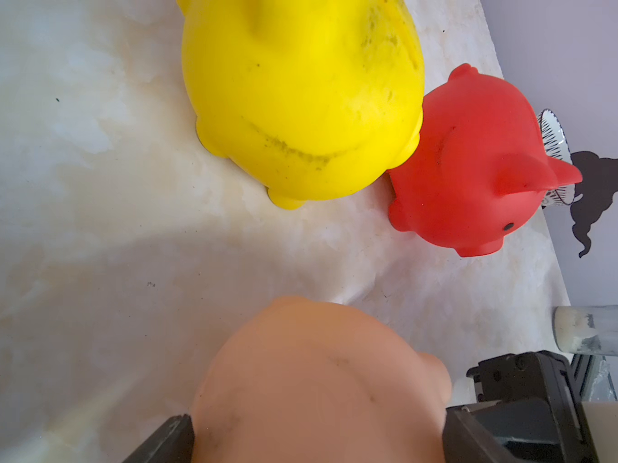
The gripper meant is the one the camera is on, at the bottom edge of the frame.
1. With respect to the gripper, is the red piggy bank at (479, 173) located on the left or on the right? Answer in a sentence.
The red piggy bank at (479, 173) lies to the gripper's right.
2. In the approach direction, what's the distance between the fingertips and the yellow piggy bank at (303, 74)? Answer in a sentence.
Counting only the direction the gripper points, the yellow piggy bank at (303, 74) is ahead of the jaw tips by 6.1 centimetres.
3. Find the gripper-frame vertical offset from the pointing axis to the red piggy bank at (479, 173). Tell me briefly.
Shift 4.8 centimetres up.
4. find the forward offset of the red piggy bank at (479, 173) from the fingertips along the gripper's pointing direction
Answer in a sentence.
The along-axis distance from the fingertips to the red piggy bank at (479, 173) works out to 13.1 centimetres.
